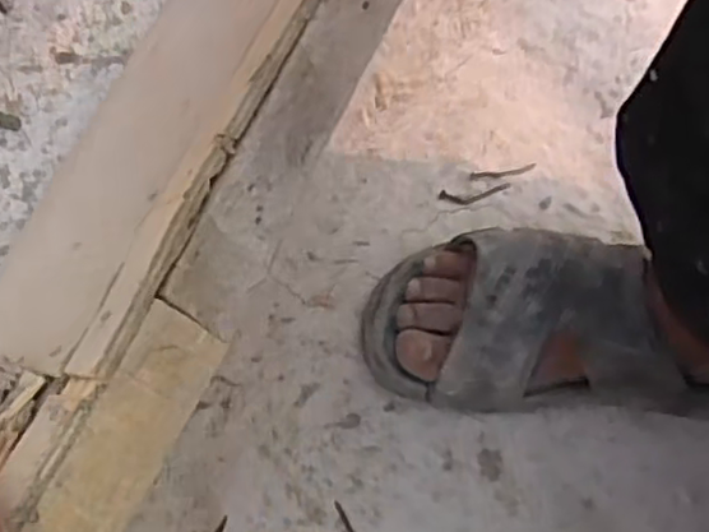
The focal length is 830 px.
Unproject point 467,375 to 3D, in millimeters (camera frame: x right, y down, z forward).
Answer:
(62, 66, 505)

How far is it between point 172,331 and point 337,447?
0.716 ft

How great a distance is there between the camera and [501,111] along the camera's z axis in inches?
24.14

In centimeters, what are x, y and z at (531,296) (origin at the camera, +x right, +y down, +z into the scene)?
(9.7, 2.0, 51.3)

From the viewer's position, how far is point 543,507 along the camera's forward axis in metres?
0.528

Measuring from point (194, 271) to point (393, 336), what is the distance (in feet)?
0.701

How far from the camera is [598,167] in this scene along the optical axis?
0.624 meters

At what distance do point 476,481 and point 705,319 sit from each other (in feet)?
0.499

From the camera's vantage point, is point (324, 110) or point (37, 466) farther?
point (324, 110)

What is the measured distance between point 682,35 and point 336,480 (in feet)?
0.939

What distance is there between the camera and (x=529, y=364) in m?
0.507

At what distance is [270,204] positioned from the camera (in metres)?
0.352

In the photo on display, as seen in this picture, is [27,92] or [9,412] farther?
[27,92]

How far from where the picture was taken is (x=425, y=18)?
24.66 inches

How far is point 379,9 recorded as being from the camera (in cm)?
40.3

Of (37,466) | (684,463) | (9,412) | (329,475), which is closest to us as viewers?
(37,466)

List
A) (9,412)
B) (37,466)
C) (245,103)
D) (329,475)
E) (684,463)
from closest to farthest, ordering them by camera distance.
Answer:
(37,466), (9,412), (245,103), (329,475), (684,463)

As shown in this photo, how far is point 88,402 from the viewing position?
11.38 inches

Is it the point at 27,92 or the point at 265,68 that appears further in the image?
the point at 27,92

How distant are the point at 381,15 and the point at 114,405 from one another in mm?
221

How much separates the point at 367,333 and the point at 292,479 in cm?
9.8

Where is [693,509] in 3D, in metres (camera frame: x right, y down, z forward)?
(0.201, 0.152, 0.550)

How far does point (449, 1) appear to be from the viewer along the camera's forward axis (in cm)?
63.8
